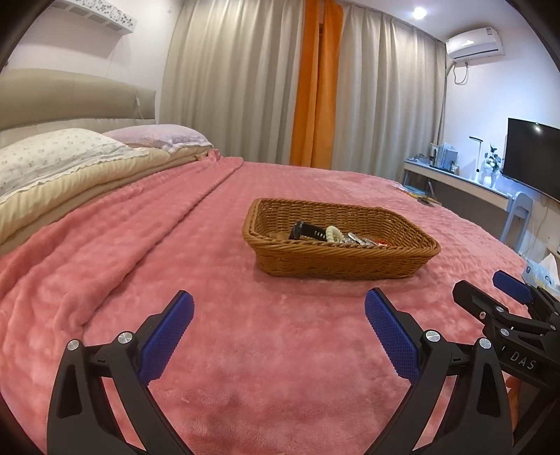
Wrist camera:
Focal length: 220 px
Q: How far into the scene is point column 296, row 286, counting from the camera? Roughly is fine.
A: 0.26 meters.
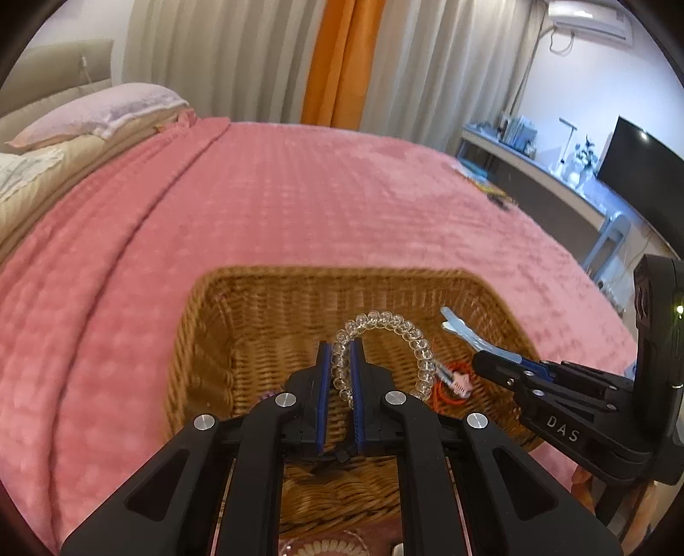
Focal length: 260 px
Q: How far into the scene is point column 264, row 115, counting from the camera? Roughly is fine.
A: 1.43 meters.
